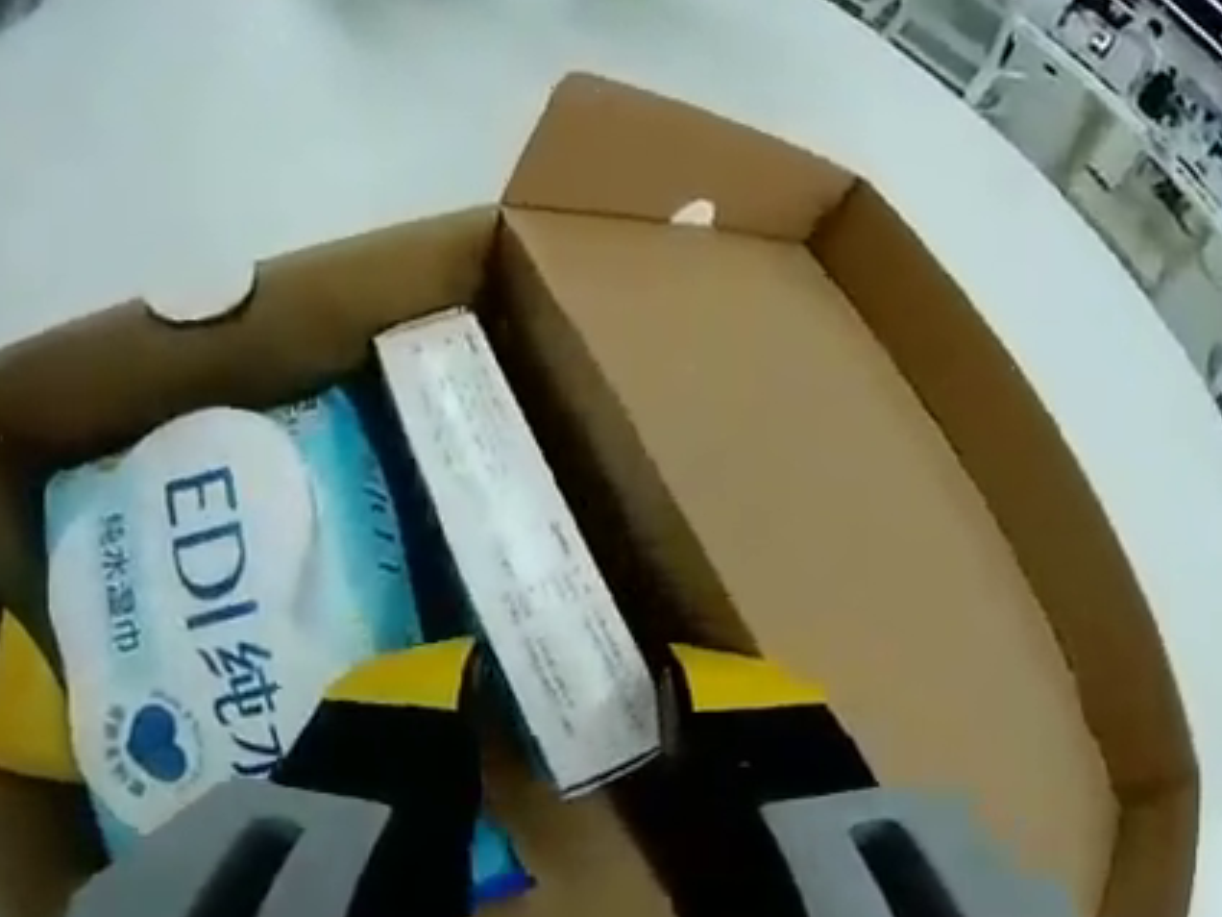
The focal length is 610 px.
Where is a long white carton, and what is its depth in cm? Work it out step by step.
Position in the image: (549, 618)
Edge pixels: (459, 574), (571, 521)
Apparent span = √((571 − 459)² + (574 − 521)²) = 124 px
Physical span ≈ 2.6 cm
Distance from the camera = focal length × physical span / apparent span = 610 × 2.6 / 124 = 12.8 cm
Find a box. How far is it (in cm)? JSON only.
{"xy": [811, 468], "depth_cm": 13.4}
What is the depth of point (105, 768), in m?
0.08
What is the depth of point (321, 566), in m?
0.12
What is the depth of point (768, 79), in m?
0.45
